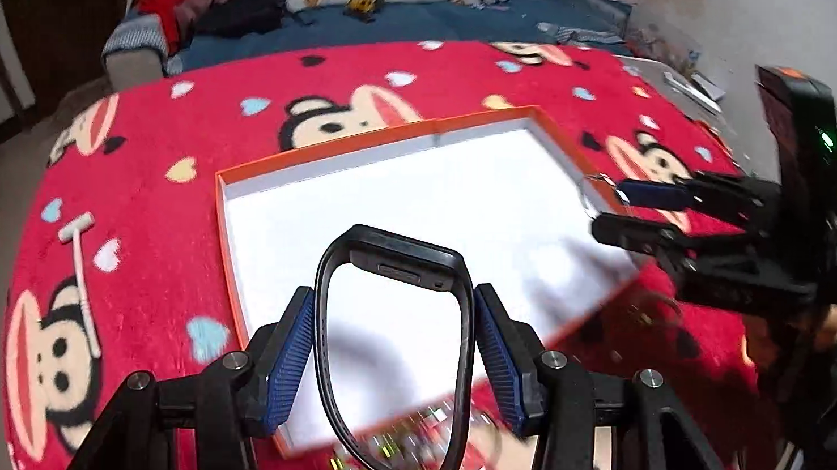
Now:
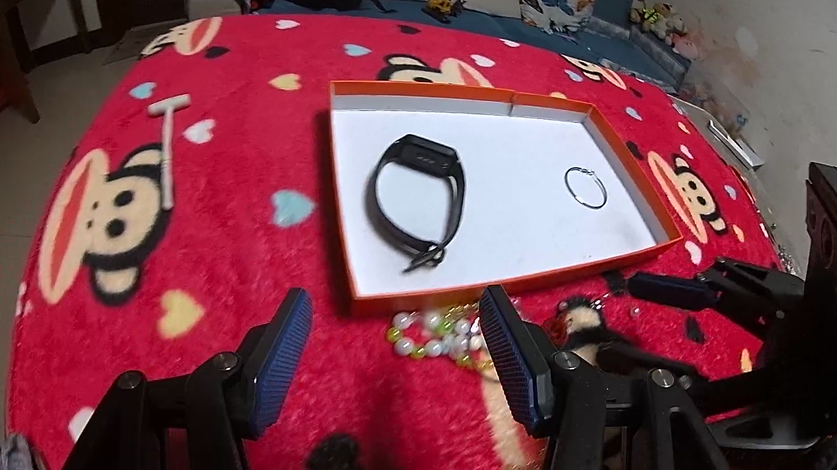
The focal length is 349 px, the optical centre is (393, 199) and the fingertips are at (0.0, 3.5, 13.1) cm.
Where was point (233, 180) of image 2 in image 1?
[148, 313]
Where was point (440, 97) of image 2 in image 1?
[349, 151]
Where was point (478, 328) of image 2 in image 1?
[427, 435]
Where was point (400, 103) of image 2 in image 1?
[305, 171]
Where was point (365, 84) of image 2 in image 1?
[255, 164]
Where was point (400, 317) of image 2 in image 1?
[340, 447]
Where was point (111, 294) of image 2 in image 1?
[78, 449]
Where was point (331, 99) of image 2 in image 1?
[223, 191]
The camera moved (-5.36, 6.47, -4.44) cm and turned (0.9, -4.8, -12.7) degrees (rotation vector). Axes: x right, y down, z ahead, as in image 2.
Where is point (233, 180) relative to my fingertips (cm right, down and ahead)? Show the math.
Same point in image 1: (148, 313)
Lens distortion: too large to triangulate
Depth ≈ 26.6 cm
Right of the camera ≈ -13.2 cm
Down from the camera ≈ -1.6 cm
From the fingertips = (right, down, depth) - fingertips = (-13.2, -1.6, 26.6) - (0.0, 3.5, 13.1) = (-13.2, -5.1, 13.5) cm
Between the fingers? no
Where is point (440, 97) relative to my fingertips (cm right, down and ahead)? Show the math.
Same point in image 1: (349, 151)
Lens distortion: too large to triangulate
Depth ≈ 35.1 cm
Right of the camera ≈ 4.9 cm
Down from the camera ≈ -10.7 cm
From the fingertips = (right, down, depth) - fingertips = (4.9, -10.7, 35.1) - (0.0, 3.5, 13.1) = (4.9, -14.2, 22.0) cm
Between the fingers? no
